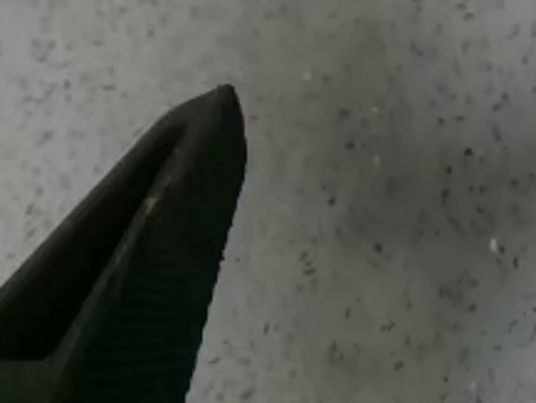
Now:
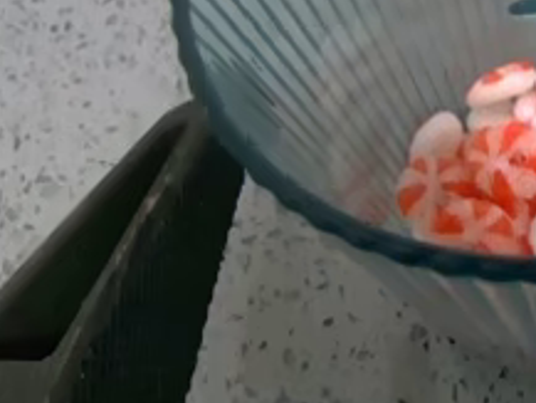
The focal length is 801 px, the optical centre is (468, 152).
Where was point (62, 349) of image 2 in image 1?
on the gripper
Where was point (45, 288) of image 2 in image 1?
on the gripper
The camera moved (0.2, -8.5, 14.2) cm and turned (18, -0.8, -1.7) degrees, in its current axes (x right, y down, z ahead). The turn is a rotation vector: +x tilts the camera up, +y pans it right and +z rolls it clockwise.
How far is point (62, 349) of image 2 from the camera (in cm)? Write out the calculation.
Match in image 1: it moves with the camera, so can't triangulate
Depth ≈ 7.6 cm
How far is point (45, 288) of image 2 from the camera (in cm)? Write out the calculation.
Match in image 1: it moves with the camera, so can't triangulate
Depth ≈ 8.3 cm
